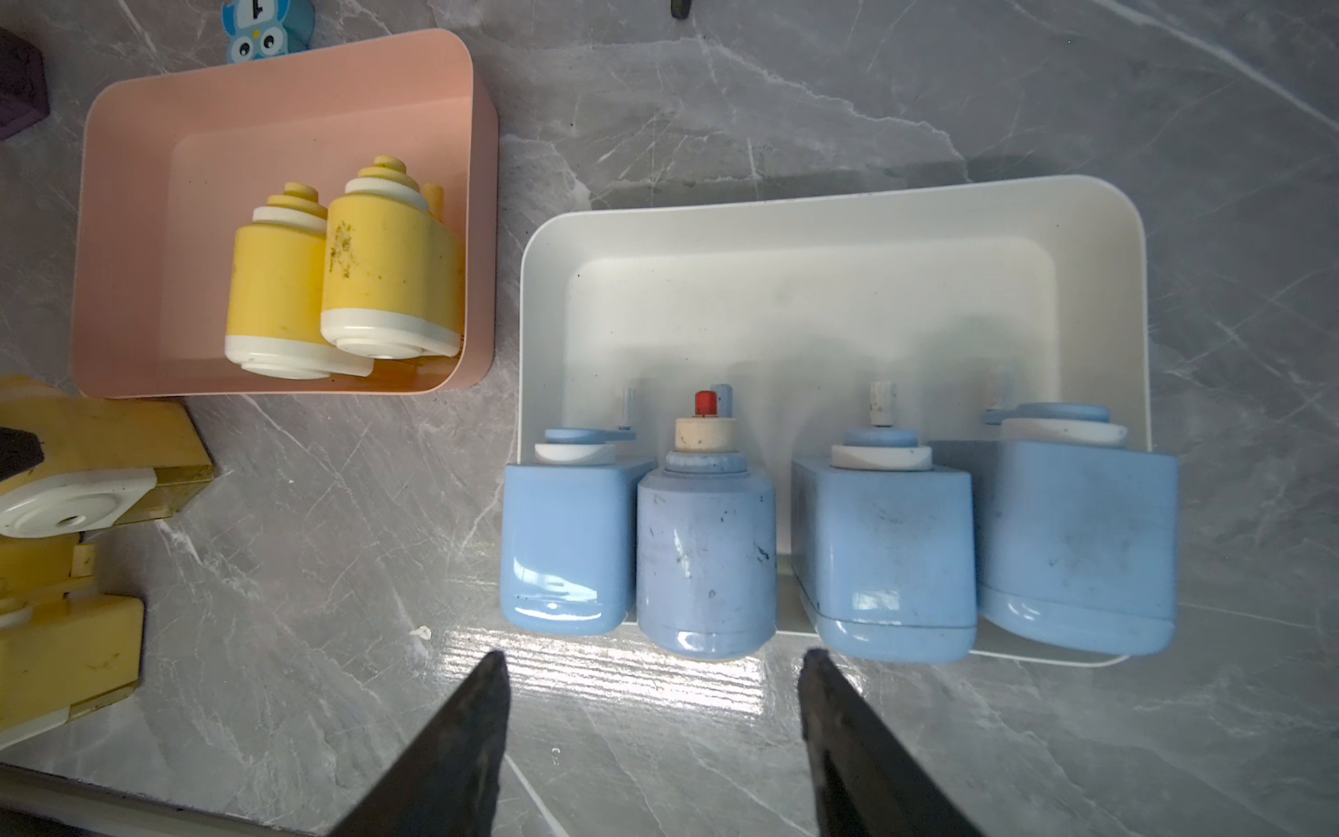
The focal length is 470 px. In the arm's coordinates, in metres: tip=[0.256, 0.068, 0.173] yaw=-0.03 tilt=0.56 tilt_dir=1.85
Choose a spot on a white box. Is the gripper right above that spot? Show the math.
White box: at (796, 217)
Spot straight below the gripper: (695, 579)
Gap right in the image ≈ 0.042 m
Gap up in the image ≈ 0.146 m
Image right, in the arm's axes = (cos(yaw), sin(yaw)) = (cos(-0.03), sin(-0.03)) = (1.000, -0.030)
Image up, in the arm's axes = (-sin(yaw), cos(yaw)) = (0.030, 1.000)
Move = gap right * image right + gap up * image up = 0.042 * (1.000, -0.030) + 0.146 * (0.030, 1.000) = (0.046, 0.145) m
Target = tip + move = (0.256, 0.068) + (0.046, 0.145) = (0.302, 0.213) m
Distance to move = sqrt(0.046^2 + 0.145^2) = 0.152 m
Lined up (within 0.02 m)? 0.152 >= 0.02, so no
